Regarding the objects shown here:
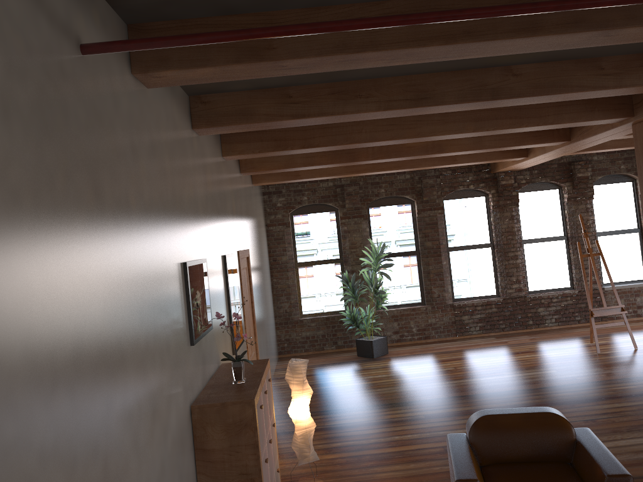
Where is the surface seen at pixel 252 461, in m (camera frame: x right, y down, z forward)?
(-0.43, 1.53, 3.46)

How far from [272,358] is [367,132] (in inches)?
195

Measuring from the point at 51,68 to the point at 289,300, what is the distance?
29.2 ft

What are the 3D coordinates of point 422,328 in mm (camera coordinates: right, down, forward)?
(1937, 2164, 10626)

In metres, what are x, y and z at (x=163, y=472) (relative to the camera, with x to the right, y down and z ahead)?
(-0.80, 1.30, 2.80)

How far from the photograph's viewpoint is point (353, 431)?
243 inches

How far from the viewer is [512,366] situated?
26.9ft

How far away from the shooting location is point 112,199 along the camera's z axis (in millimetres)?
2456

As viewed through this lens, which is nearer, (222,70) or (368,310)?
(222,70)

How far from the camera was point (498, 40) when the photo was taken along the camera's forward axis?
2966 millimetres

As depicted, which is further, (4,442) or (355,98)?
(355,98)

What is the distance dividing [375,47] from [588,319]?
9.57 meters

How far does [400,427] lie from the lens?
20.2ft

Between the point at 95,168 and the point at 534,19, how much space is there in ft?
7.66

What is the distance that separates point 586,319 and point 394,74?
835cm

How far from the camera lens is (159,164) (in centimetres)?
331

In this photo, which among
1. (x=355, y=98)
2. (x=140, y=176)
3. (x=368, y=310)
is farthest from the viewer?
(x=368, y=310)

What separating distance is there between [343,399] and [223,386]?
154 inches

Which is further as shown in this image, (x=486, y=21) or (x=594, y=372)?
(x=594, y=372)

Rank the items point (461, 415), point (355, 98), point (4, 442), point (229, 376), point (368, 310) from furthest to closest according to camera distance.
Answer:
1. point (368, 310)
2. point (461, 415)
3. point (355, 98)
4. point (229, 376)
5. point (4, 442)

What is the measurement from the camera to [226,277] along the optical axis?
209 inches

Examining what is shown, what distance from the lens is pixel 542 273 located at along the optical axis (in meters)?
10.9

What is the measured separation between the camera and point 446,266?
10.7 m
